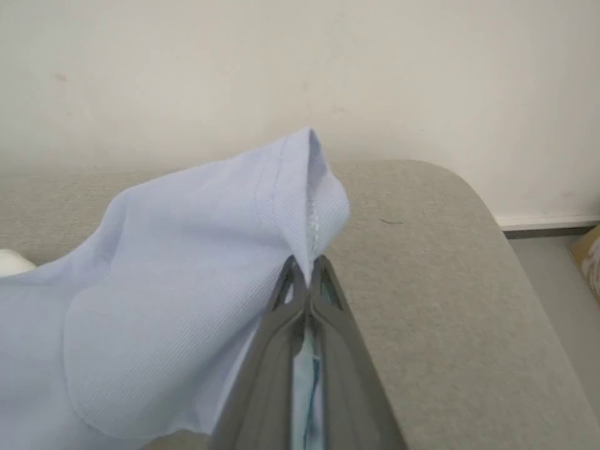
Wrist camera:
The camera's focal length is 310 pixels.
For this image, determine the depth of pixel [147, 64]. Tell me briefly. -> The distance between the lens and pixel [147, 64] is 31.9 centimetres.
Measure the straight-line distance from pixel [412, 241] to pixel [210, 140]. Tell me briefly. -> As the crow flies, pixel [412, 241] to pixel [210, 140] is 28.0 centimetres.
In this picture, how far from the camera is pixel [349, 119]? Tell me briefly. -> The camera sees pixel [349, 119] at a depth of 39.8 centimetres.
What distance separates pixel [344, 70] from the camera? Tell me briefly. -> Pixel [344, 70] has a depth from the camera of 34.4 centimetres.
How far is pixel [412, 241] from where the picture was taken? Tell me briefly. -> The camera sees pixel [412, 241] at a depth of 29.8 centimetres.
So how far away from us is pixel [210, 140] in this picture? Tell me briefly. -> Pixel [210, 140] sits 40.6 centimetres from the camera.
